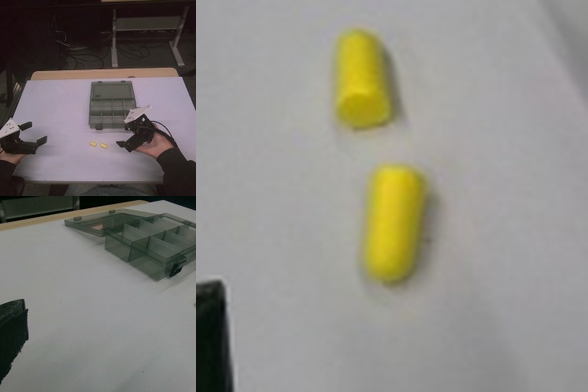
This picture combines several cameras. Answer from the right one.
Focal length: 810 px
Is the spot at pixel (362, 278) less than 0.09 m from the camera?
no

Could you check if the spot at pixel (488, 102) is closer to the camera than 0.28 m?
yes

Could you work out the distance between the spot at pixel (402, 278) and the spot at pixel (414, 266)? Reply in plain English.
The spot at pixel (414, 266) lies at a distance from the spot at pixel (402, 278) of about 0.005 m.

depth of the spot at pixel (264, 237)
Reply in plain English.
The spot at pixel (264, 237) appears at a camera distance of 0.194 m.

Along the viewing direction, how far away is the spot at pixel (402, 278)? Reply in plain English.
The spot at pixel (402, 278) is at a depth of 0.179 m.

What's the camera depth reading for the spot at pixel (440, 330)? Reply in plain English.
The distance between the lens and the spot at pixel (440, 330) is 0.175 m.

